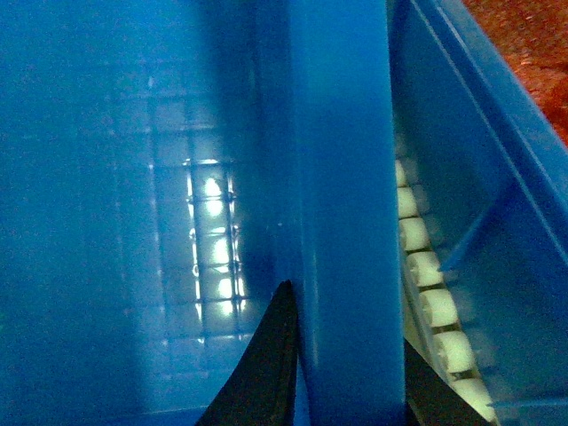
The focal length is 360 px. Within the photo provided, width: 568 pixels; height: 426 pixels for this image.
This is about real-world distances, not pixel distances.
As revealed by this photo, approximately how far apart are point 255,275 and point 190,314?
44 millimetres

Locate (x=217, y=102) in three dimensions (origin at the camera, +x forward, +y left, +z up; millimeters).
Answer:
(220, 46, 72)

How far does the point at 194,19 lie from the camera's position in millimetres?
226

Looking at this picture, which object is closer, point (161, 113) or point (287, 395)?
point (287, 395)

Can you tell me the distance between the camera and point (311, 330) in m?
0.07

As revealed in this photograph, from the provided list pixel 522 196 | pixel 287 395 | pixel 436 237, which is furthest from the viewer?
pixel 436 237

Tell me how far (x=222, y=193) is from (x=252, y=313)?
7.5 centimetres

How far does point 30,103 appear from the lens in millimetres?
213

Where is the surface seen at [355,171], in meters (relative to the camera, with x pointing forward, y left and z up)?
(0.064, -0.011, 0.008)

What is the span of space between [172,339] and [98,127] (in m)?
0.14

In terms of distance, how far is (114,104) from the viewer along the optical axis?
0.22 meters

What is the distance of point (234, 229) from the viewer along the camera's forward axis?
0.710 feet

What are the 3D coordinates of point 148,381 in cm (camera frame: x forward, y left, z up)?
(20.3, 8.2, -9.4)

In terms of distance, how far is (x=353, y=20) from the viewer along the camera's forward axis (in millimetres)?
64

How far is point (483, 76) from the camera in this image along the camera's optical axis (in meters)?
0.18

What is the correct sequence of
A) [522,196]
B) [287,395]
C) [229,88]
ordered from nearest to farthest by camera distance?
[287,395] < [522,196] < [229,88]

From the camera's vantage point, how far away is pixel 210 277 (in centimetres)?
21.2

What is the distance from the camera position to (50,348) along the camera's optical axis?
20.1 centimetres

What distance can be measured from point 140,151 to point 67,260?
0.256ft

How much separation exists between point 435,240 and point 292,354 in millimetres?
277

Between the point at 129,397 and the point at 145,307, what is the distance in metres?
0.05

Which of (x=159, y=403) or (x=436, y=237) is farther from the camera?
(x=436, y=237)

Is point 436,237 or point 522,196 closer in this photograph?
point 522,196
